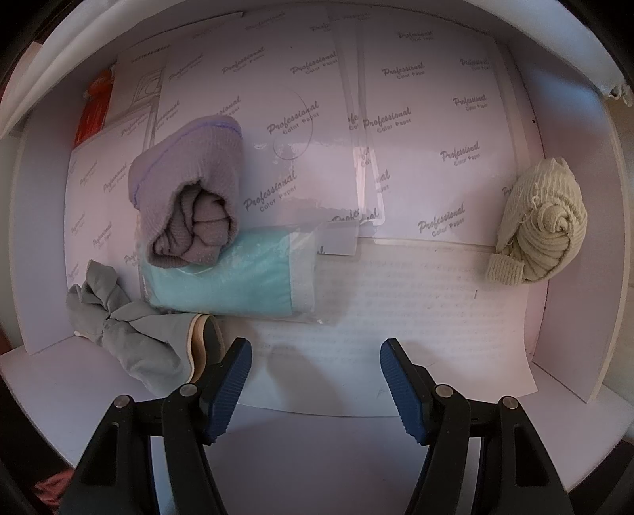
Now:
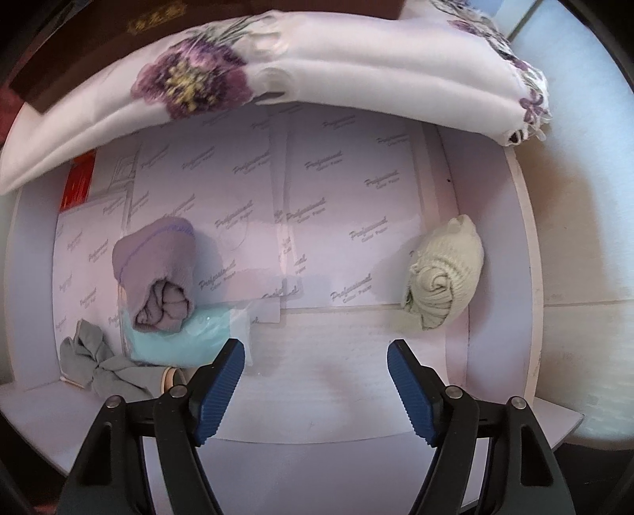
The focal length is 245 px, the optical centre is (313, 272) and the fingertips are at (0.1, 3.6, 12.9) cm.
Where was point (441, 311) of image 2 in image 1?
[551, 262]
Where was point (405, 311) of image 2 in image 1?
[504, 256]
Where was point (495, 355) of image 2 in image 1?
[576, 327]
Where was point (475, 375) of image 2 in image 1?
[547, 347]
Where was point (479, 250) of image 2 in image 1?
[582, 201]
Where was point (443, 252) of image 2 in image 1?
[561, 190]
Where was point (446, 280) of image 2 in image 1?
[568, 223]
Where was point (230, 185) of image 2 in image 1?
[288, 85]
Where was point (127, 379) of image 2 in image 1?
[144, 331]
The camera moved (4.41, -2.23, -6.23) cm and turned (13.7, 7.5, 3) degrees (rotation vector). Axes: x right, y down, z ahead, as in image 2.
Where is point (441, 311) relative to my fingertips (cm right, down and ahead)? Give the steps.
Same point in image 1: (551, 262)
Lens distortion: too large to triangulate
Depth: about 20.1 cm
Right of the camera: about 11.8 cm
Down from the camera: about 3.6 cm
Offset = (right, down, depth) - fingertips = (11.8, 3.6, 20.1) - (0.1, 3.6, 12.9) = (11.7, 0.0, 7.2) cm
Between the fingers? no
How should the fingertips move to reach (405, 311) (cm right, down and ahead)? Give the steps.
Same point in image 1: (504, 256)
Lens distortion: too large to triangulate
Depth: about 24.3 cm
Right of the camera: about 9.7 cm
Down from the camera: about 4.1 cm
Offset = (right, down, depth) - fingertips = (9.7, 4.1, 24.3) - (0.1, 3.6, 12.9) = (9.6, 0.5, 11.4) cm
Between the fingers? no
